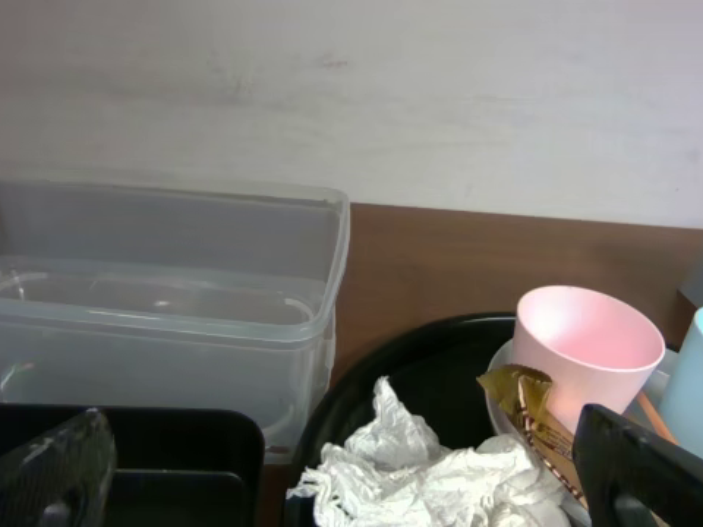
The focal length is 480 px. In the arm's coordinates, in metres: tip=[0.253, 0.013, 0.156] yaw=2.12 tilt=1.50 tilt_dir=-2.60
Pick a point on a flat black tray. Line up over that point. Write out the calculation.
Flat black tray: pixel (173, 441)
Where the gripper would land: below the picture
Gap right in the picture ≈ -0.085 m
Gap up in the picture ≈ 0.113 m
Picture right, in the arm's axes = (cos(yaw), sin(yaw)) = (cos(2.12), sin(2.12)) = (-0.522, 0.853)
Picture up, in the arm's axes = (-sin(yaw), cos(yaw)) = (-0.853, -0.522)
Move = gap right × picture right + gap up × picture up = -0.085 × (-0.522, 0.853) + 0.113 × (-0.853, -0.522) = (-0.052, -0.131) m
New position = tip + move = (0.253, 0.013) + (-0.052, -0.131) = (0.201, -0.118) m
Distance to move = √((-0.052)² + (-0.131)²) = 0.141 m
Lined up before the move (within 0.02 m)? 0.141 ≥ 0.02, so no
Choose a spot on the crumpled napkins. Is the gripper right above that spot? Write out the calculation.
Crumpled napkins: pixel (421, 469)
Where the gripper would land: below the picture
Gap right in the picture ≈ 0.047 m
Gap up in the picture ≈ 0.090 m
Picture right, in the arm's axes = (cos(yaw), sin(yaw)) = (cos(2.12), sin(2.12)) = (-0.522, 0.853)
Picture up, in the arm's axes = (-sin(yaw), cos(yaw)) = (-0.853, -0.522)
Move = gap right × picture right + gap up × picture up = 0.047 × (-0.522, 0.853) + 0.090 × (-0.853, -0.522) = (-0.101, -0.007) m
New position = tip + move = (0.253, 0.013) + (-0.101, -0.007) = (0.152, 0.006) m
Distance to move = √((-0.101)² + (-0.007)²) = 0.101 m
Lined up (within 0.02 m)? 0.101 ≥ 0.02, so no
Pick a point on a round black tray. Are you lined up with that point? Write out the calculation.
Round black tray: pixel (406, 368)
Where the gripper would land: below the picture
Gap right in the picture ≈ 0.056 m
Gap up in the picture ≈ 0.200 m
Picture right, in the arm's axes = (cos(yaw), sin(yaw)) = (cos(2.12), sin(2.12)) = (-0.522, 0.853)
Picture up, in the arm's axes = (-sin(yaw), cos(yaw)) = (-0.853, -0.522)
Move = gap right × picture right + gap up × picture up = 0.056 × (-0.522, 0.853) + 0.200 × (-0.853, -0.522) = (-0.200, -0.057) m
New position = tip + move = (0.253, 0.013) + (-0.200, -0.057) = (0.053, -0.044) m
Distance to move = √((-0.200)² + (-0.057)²) = 0.208 m
Lined up (within 0.02 m)? 0.208 ≥ 0.02, so no
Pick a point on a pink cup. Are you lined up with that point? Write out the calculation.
Pink cup: pixel (585, 344)
Where the gripper would land: below the picture
Gap right in the picture ≈ 0.169 m
Gap up in the picture ≈ 0.183 m
Picture right, in the arm's axes = (cos(yaw), sin(yaw)) = (cos(2.12), sin(2.12)) = (-0.522, 0.853)
Picture up, in the arm's axes = (-sin(yaw), cos(yaw)) = (-0.853, -0.522)
Move = gap right × picture right + gap up × picture up = 0.169 × (-0.522, 0.853) + 0.183 × (-0.853, -0.522) = (-0.244, 0.049) m
New position = tip + move = (0.253, 0.013) + (-0.244, 0.049) = (0.009, 0.062) m
Distance to move = √((-0.244)² + 0.049²) = 0.249 m
Lined up (within 0.02 m)? 0.249 ≥ 0.02, so no
